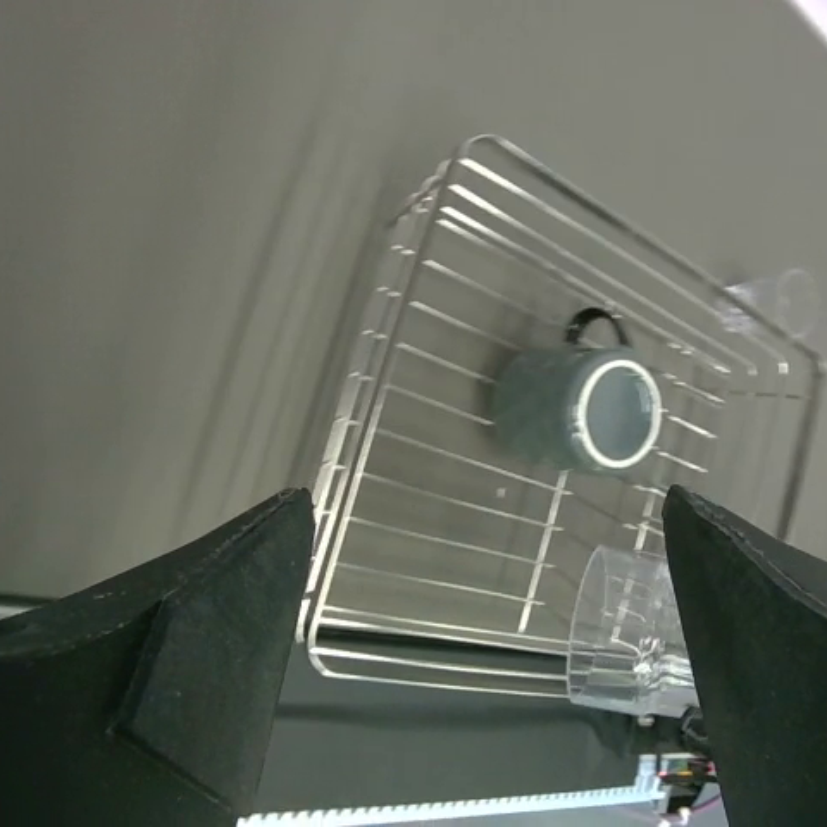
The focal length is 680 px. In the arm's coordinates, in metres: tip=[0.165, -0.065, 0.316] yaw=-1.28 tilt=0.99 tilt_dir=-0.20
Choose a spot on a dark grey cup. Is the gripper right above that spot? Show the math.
Dark grey cup: at (588, 405)
Going straight down, the gripper lands at: (196, 429)
Error right in the picture ≈ 0.209 m
Error up in the picture ≈ 0.012 m
Picture right, in the arm's axes = (cos(yaw), sin(yaw)) = (cos(-1.28), sin(-1.28)) = (0.287, -0.958)
Picture up, in the arm's axes = (-sin(yaw), cos(yaw)) = (0.958, 0.287)
Move = error right × picture right + error up × picture up = 0.209 × (0.287, -0.958) + 0.012 × (0.958, 0.287) = (0.071, -0.197) m
Goal = tip + move = (0.165, -0.065) + (0.071, -0.197) = (0.236, -0.262) m
Length of the move = √(0.071² + (-0.197)²) = 0.209 m
Lined up (within 0.02 m)? 0.209 ≥ 0.02, so no
